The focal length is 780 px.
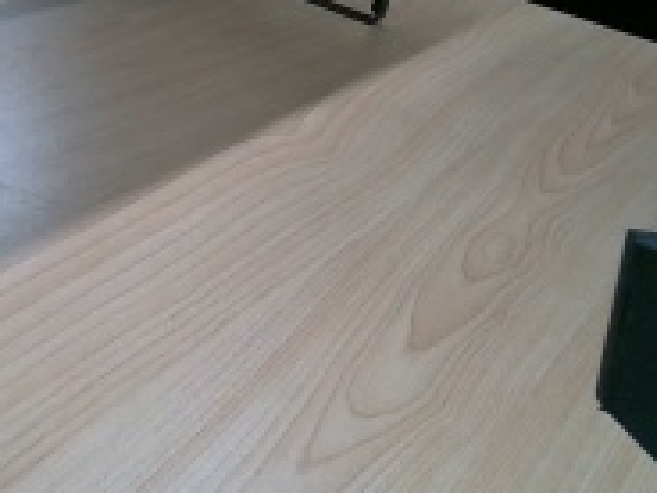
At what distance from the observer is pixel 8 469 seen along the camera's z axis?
22.7 cm

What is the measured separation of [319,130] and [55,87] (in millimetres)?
161

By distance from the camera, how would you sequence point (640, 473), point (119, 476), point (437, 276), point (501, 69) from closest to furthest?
1. point (119, 476)
2. point (640, 473)
3. point (437, 276)
4. point (501, 69)

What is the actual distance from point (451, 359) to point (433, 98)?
10.12 inches

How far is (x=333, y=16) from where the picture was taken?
635 millimetres

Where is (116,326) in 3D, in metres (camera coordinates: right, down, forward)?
(-0.081, 0.031, 0.291)

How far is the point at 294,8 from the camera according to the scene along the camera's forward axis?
2.070 feet

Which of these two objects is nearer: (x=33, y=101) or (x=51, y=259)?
(x=51, y=259)

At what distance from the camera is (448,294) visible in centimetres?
35.9

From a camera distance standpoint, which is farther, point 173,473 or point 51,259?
point 51,259

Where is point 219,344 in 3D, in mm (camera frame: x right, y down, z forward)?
(-42, 38, 297)

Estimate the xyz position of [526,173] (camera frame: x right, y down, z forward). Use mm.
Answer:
(110, -42, 475)

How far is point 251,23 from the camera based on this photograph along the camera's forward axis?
0.590m

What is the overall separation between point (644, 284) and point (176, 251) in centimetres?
25.6

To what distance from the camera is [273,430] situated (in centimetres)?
26.8

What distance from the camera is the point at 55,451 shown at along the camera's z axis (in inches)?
9.32

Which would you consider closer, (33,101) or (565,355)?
(565,355)

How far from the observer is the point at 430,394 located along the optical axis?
30.3 cm

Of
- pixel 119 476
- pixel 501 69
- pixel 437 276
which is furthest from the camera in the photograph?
pixel 501 69

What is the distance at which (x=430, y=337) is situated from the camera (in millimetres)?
331

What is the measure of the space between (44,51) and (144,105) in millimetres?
93

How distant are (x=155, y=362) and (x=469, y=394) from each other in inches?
4.64

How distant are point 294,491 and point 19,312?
0.124 metres
